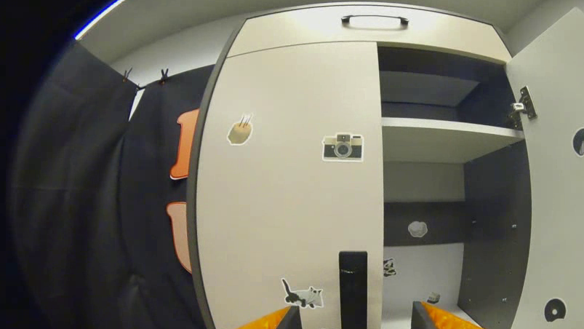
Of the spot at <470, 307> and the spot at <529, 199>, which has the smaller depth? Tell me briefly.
Looks like the spot at <529, 199>.
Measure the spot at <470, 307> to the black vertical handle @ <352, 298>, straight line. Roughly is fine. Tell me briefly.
Just about 41cm.
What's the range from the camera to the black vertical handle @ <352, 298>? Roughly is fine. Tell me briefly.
Estimated at 20cm.
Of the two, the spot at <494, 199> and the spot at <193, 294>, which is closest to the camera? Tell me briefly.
Should be the spot at <494, 199>.
